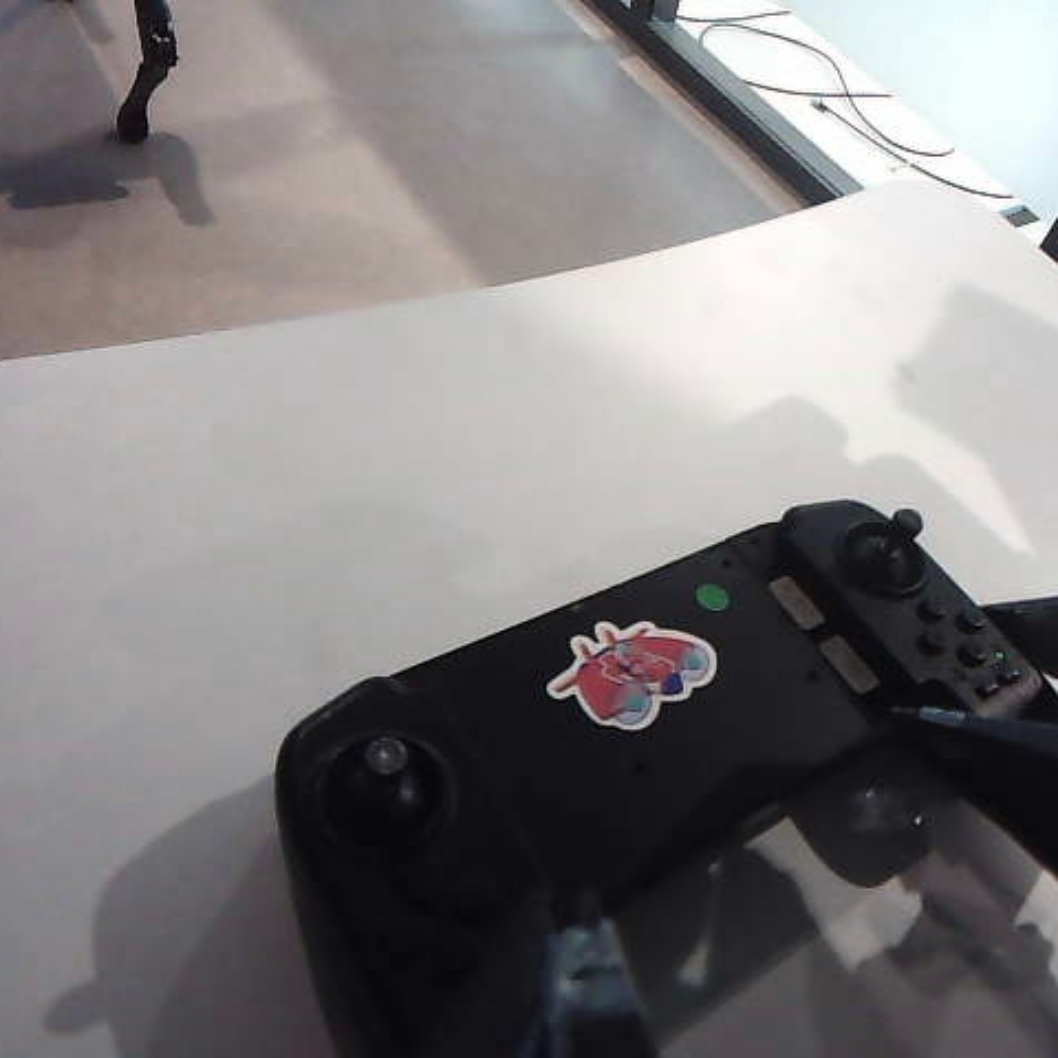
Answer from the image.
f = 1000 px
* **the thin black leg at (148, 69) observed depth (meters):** 1.41
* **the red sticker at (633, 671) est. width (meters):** 0.04
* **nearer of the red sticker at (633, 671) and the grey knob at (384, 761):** grey knob
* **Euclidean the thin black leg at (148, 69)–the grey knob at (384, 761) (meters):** 1.51
